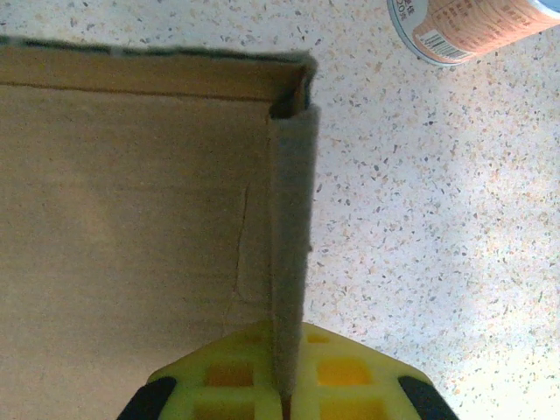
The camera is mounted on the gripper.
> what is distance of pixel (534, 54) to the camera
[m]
0.212 metres
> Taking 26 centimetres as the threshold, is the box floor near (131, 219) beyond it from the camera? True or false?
false
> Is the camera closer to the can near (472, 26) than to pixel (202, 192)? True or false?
false
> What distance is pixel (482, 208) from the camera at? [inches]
8.3 inches
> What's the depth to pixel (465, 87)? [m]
0.197 metres
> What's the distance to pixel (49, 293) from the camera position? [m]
0.108 metres
